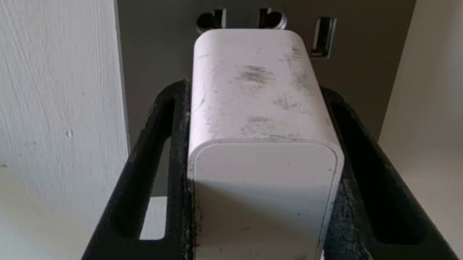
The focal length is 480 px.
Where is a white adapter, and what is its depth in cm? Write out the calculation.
Position in the image: (265, 151)
Edge pixels: (188, 172), (341, 172)
Span in the image = 341 - 188 = 153 px
Real span ≈ 2.9 cm
Distance from the camera = focal length * real span / span in the image = 480 * 2.9 / 153 = 9.1 cm
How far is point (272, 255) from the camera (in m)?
0.105
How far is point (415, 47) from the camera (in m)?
0.158
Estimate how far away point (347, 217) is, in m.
0.087
